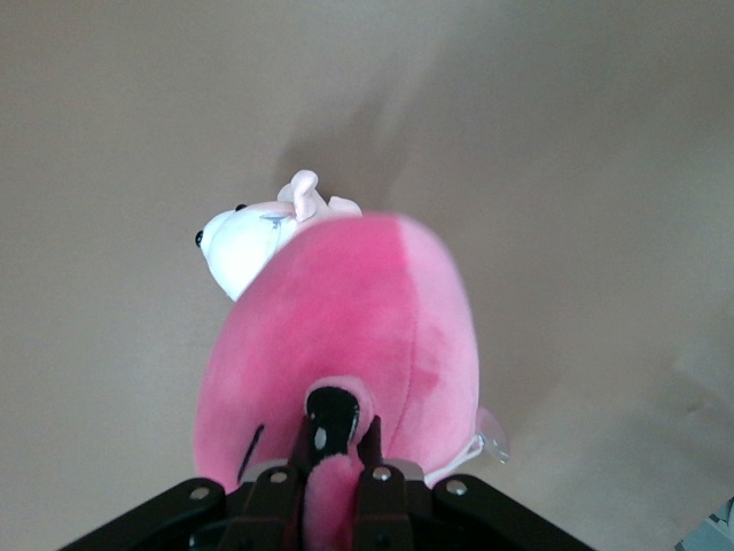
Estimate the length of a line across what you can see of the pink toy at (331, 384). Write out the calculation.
True size ≈ 14.7 cm
Edges: (197, 461), (468, 307)
Size in pixels = √((468 - 197)² + (461 - 307)²) = 312 px
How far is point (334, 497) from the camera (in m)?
0.11
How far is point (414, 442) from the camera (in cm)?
18.8
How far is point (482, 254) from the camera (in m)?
0.52
